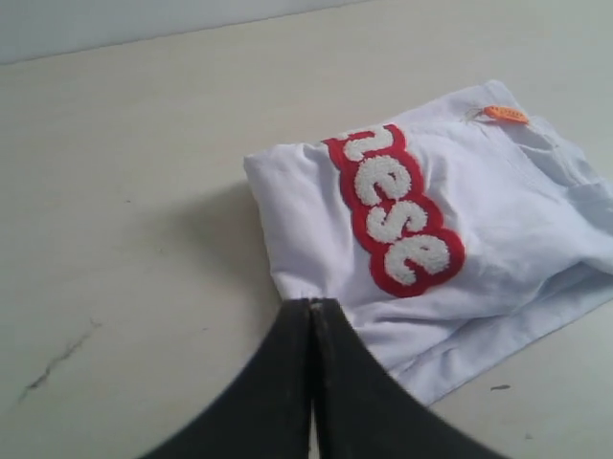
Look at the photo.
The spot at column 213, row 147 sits 45.2 centimetres from the camera.
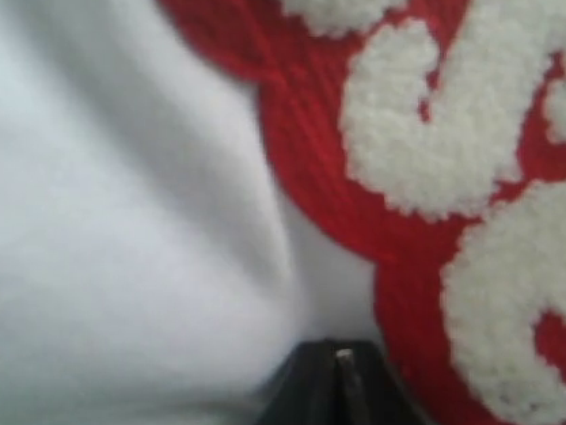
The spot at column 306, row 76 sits 9.4 centimetres from the camera.
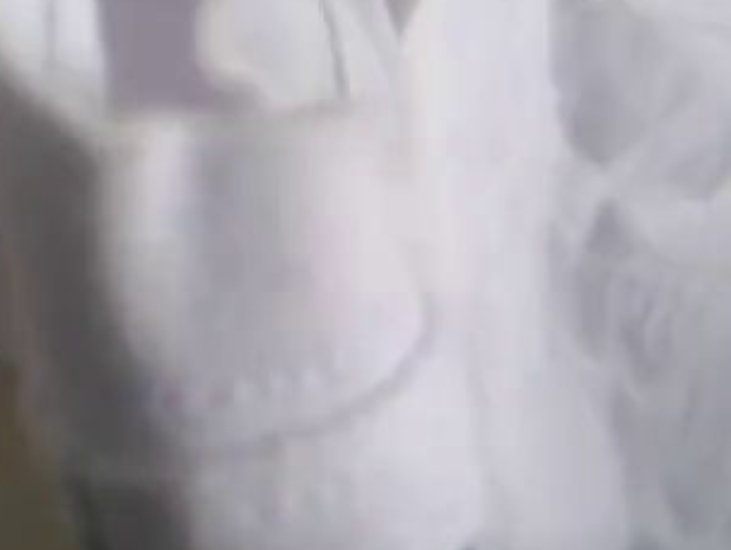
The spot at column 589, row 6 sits 36.5 centimetres from the camera.
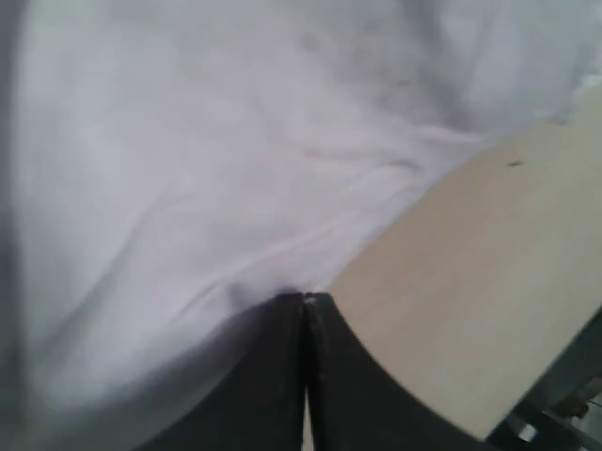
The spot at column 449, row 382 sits 28.6 centimetres from the camera.
